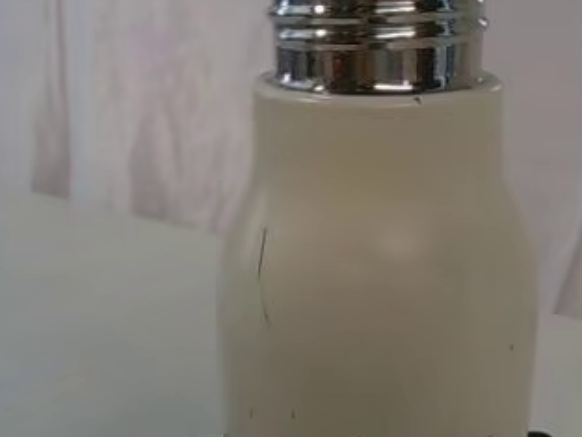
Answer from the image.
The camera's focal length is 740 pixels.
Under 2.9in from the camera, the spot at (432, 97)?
nope

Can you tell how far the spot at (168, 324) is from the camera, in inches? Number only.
19.3

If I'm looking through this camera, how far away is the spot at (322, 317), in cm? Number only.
12.7

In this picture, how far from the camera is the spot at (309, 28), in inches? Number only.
4.8

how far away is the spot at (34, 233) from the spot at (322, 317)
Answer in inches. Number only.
22.3

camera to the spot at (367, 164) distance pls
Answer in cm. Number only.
12.2

